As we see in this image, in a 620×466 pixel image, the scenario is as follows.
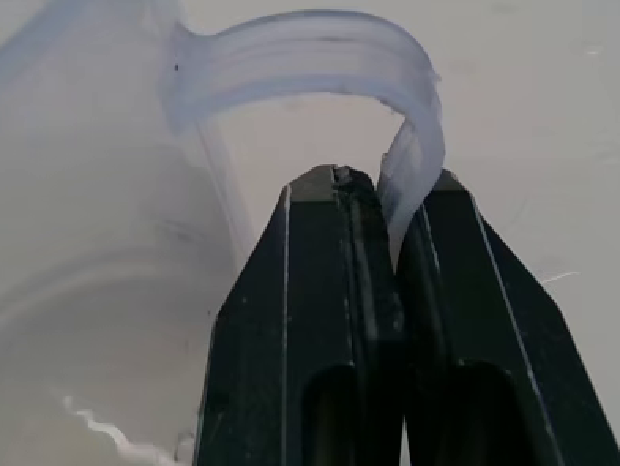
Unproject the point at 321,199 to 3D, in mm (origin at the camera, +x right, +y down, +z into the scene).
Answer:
(1, -4, 72)

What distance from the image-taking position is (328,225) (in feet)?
0.226

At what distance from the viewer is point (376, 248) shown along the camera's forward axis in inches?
2.62

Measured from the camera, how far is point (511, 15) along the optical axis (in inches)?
9.36

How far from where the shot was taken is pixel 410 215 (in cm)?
7.0

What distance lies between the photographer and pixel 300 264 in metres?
0.066

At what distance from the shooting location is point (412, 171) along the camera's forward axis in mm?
71

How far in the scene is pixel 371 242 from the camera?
0.067m

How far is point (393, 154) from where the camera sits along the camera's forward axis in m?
0.074

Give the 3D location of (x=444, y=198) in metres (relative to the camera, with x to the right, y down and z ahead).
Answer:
(0.016, -0.004, 0.072)

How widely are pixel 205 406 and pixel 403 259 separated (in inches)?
1.01

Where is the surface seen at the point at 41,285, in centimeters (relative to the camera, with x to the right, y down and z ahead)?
(-6.7, 1.3, 15.7)

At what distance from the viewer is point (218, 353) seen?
0.063 m
